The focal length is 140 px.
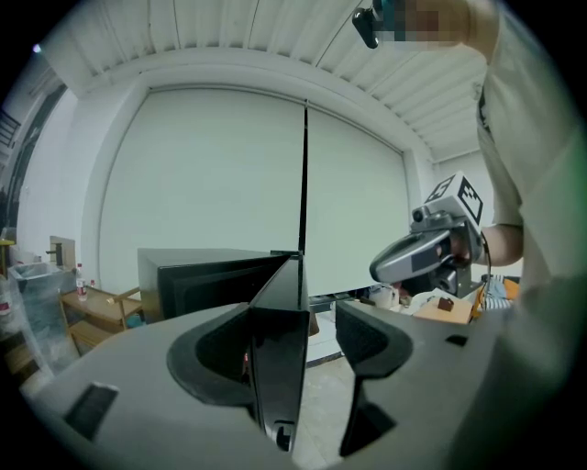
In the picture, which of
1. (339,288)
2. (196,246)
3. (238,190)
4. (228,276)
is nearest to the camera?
(228,276)

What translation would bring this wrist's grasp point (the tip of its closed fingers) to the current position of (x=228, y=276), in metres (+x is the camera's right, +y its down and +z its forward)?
(-0.131, 0.028, 0.137)

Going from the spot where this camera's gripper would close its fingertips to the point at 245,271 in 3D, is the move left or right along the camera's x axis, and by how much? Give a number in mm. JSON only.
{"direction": "left", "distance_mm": 109}

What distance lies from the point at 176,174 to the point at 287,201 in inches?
35.71

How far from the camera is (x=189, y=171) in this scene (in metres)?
0.86

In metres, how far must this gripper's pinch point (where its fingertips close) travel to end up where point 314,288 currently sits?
1.14

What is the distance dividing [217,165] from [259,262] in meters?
0.99

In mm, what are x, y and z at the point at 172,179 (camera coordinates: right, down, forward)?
(-904, -416, 813)

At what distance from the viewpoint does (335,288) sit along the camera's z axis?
122.5 centimetres

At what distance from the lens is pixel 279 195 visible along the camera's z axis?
3.593ft

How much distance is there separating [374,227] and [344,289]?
77.2 centimetres

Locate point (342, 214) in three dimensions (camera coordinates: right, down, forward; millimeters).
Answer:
(476, -194, 1278)

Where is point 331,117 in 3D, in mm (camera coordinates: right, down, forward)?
(452, -1365, 1309)

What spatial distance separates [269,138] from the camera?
1.07m

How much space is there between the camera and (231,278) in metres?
0.25

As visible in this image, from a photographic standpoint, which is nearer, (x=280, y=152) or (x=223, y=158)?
(x=223, y=158)

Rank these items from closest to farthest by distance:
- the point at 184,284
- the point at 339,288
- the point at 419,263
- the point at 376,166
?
the point at 419,263
the point at 184,284
the point at 339,288
the point at 376,166

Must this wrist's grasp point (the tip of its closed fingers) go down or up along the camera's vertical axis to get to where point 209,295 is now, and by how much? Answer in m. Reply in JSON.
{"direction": "down", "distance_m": 0.052}

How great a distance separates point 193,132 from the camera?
2.803 feet

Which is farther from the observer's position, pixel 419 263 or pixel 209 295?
pixel 209 295

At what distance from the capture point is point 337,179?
1274 millimetres

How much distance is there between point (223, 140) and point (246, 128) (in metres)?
0.23

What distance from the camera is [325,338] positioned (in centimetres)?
91.0

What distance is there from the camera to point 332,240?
4.025 feet

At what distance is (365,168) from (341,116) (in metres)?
0.71

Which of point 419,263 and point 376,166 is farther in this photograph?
point 376,166

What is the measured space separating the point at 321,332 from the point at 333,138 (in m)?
1.87
